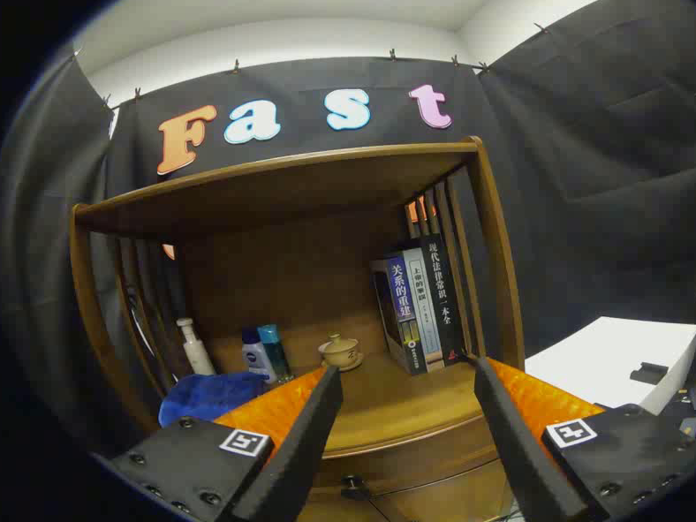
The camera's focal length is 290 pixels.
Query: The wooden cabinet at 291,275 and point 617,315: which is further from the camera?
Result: Point 617,315.
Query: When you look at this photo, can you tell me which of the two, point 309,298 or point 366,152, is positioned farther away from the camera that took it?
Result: Point 309,298.
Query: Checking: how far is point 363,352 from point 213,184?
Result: About 21.7 inches.
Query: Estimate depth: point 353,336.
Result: About 27.0 inches.
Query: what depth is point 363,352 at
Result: About 27.1 inches.
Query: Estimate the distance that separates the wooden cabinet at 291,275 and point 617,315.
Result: About 57.4 inches.
